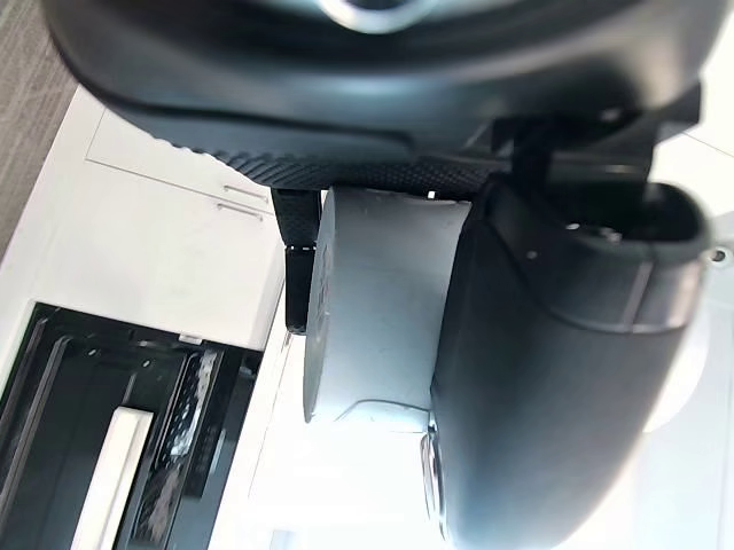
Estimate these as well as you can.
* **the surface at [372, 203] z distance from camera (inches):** 3.3
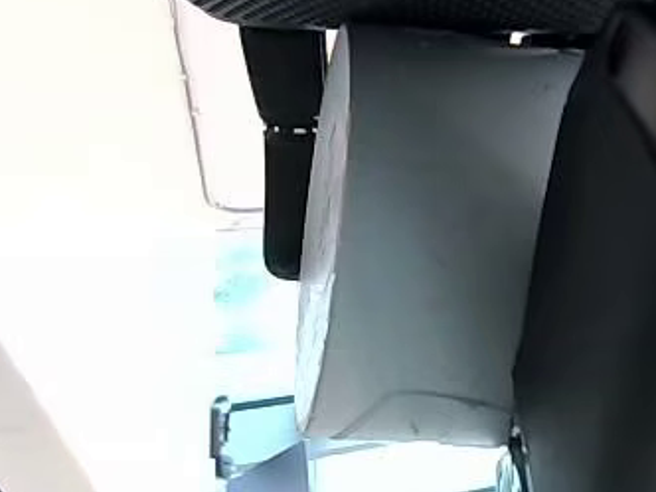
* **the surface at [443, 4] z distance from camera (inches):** 2.9
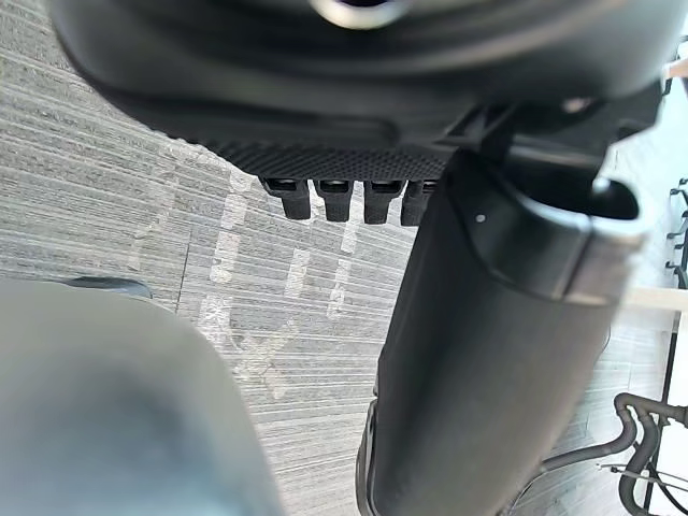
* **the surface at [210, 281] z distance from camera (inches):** 23.5
